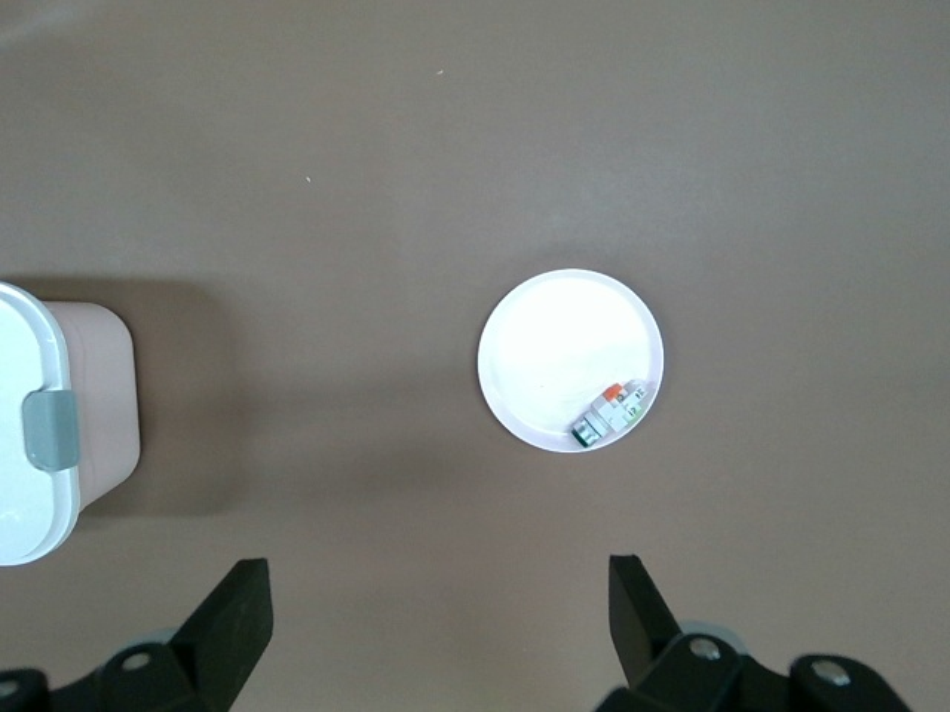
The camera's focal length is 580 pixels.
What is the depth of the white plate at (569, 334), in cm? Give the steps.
Physical span ~ 18.3 cm
Edge pixels: (478, 360), (662, 360)
Apparent span = 662 - 478 = 184 px
Depth = focal length * physical span / apparent span = 580 * 18.3 / 184 = 57.7 cm
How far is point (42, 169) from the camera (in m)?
0.579
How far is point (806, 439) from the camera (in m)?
0.589
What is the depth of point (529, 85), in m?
0.552
